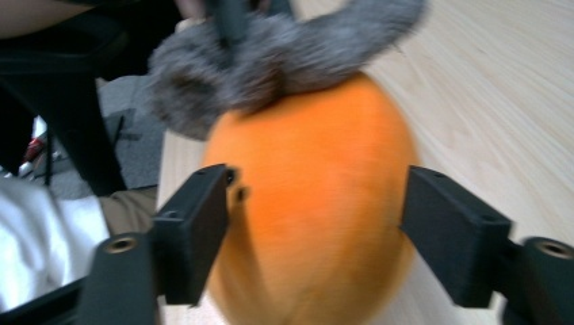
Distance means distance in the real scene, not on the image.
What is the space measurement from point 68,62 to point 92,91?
0.084 meters

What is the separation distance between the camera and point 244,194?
104 mm

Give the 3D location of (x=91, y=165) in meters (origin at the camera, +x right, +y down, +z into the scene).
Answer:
(-0.299, 0.005, 0.448)

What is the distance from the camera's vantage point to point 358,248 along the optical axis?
0.106m

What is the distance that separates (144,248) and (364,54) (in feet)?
0.384

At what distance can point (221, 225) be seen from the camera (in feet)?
0.286

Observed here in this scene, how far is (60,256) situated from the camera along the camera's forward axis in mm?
254

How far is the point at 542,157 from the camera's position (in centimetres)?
22.2

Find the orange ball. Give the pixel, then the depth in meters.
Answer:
(312, 203), 0.108 meters

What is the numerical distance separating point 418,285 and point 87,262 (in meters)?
0.278

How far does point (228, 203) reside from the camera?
10.0cm

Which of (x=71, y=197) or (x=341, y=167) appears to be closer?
(x=341, y=167)

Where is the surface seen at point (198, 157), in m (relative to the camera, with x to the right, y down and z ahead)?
(-0.076, -0.004, 0.254)

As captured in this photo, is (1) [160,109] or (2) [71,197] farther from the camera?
(2) [71,197]

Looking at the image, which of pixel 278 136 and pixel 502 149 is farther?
pixel 502 149

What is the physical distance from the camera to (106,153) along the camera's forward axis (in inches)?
17.64

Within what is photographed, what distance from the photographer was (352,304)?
0.352 feet

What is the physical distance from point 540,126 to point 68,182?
1.384m
